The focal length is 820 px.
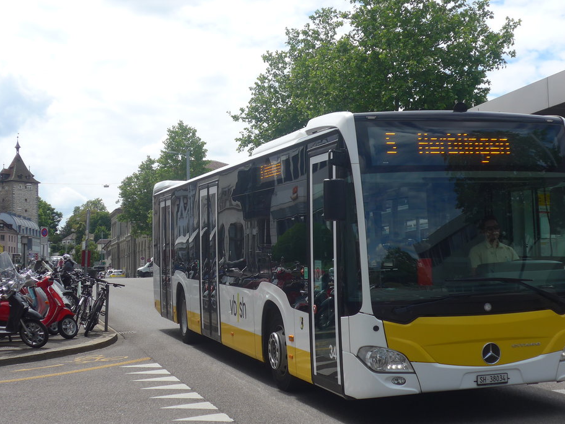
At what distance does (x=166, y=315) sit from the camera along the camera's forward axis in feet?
53.3

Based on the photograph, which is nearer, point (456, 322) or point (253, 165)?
point (456, 322)

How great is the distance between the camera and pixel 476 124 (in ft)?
24.8

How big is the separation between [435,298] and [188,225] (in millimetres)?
7517

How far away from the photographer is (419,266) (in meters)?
6.99

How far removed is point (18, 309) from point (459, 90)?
96.4 ft

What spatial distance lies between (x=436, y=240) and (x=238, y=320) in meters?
4.44

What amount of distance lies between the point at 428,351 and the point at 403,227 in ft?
3.53

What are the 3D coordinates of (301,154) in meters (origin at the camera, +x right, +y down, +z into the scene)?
(0.20, -0.60, 8.50)

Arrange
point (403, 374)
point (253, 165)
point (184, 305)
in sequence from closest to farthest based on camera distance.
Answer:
point (403, 374)
point (253, 165)
point (184, 305)

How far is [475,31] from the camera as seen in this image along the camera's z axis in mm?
40638

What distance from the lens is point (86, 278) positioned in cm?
1723

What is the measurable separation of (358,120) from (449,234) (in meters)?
1.30

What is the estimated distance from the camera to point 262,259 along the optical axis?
9650mm

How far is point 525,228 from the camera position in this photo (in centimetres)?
732

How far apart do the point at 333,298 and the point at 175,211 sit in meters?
7.99

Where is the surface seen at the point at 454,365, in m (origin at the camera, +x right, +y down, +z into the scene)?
(1.46, 1.31, 6.92)

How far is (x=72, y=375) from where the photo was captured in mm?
11018

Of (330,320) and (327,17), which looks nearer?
(330,320)

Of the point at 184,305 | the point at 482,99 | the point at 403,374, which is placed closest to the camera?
the point at 403,374

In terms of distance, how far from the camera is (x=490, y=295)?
705 centimetres

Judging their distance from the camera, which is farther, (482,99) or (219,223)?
(482,99)

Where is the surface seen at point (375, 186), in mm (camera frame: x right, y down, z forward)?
(817, -225, 7135)
